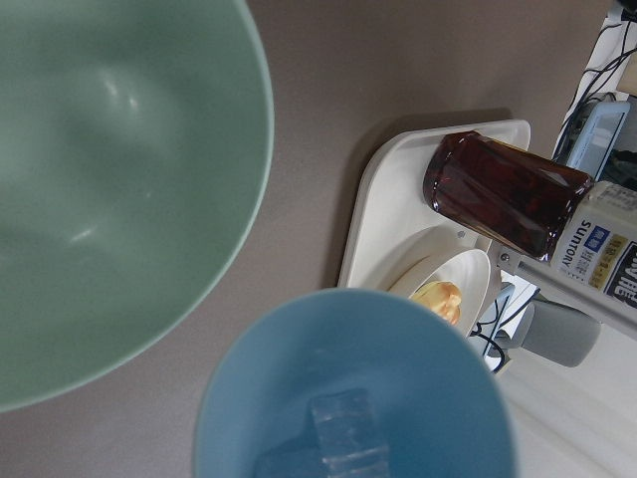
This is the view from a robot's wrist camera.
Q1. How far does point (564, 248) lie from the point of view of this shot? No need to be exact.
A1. ~27 cm

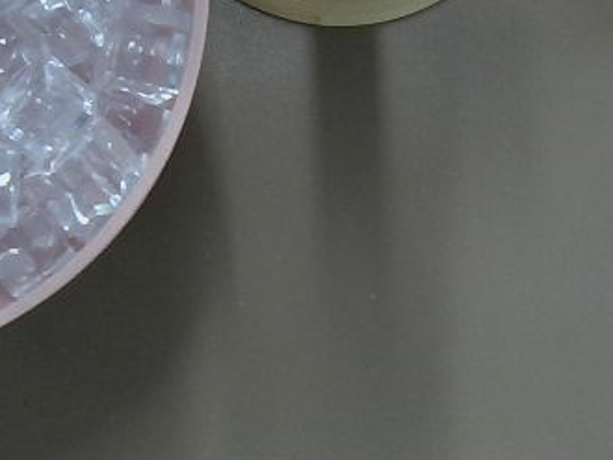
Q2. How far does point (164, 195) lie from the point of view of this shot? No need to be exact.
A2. ~32 cm

